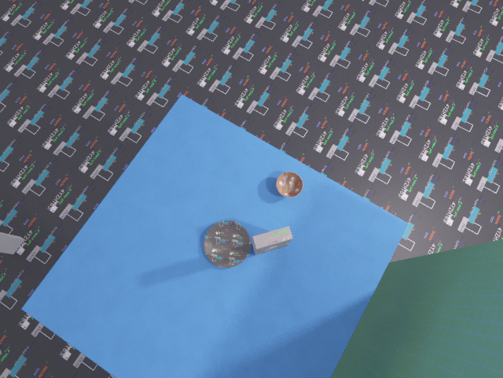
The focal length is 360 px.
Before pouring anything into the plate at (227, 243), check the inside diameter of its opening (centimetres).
14.0
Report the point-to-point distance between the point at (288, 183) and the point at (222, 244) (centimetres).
29.0
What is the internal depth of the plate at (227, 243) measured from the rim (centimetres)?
0.8
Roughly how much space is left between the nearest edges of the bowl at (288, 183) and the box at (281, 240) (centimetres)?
11.6
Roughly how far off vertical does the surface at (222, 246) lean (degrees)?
90
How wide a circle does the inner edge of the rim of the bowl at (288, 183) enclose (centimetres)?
8.3
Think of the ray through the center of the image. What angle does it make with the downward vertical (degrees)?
16
